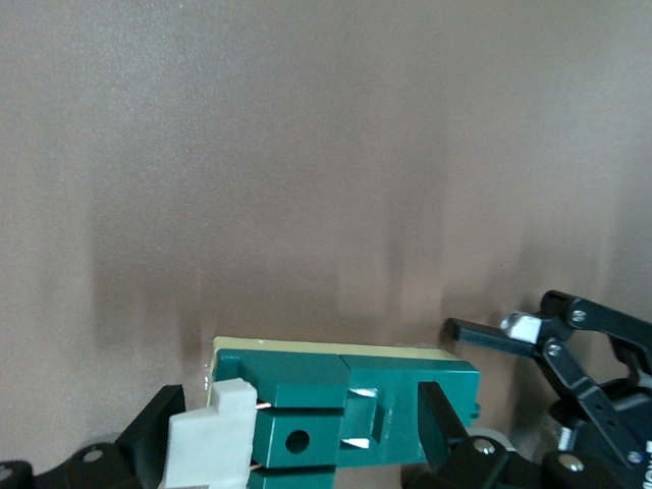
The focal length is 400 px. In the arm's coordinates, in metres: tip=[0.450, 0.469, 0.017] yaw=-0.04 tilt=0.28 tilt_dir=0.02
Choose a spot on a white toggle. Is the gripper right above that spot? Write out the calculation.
White toggle: at (208, 448)
Where the gripper would land: (302, 389)
Gap right in the image ≈ -0.037 m
Gap up in the image ≈ 0.000 m
Image right, in the arm's axes = (cos(yaw), sin(yaw)) = (cos(-0.04), sin(-0.04)) = (0.999, -0.040)
Image up, in the arm's axes = (-sin(yaw), cos(yaw)) = (0.040, 0.999)
Move = gap right × image right + gap up × image up = -0.037 × (0.999, -0.040) + 0.000 × (0.040, 0.999) = (-0.037, 0.001) m
Target = tip + move = (0.450, 0.469) + (-0.037, 0.001) = (0.413, 0.470) m
Length of the move = √((-0.037)² + 0.001²) = 0.037 m
Lined up (within 0.02 m)? 0.037 ≥ 0.02, so no
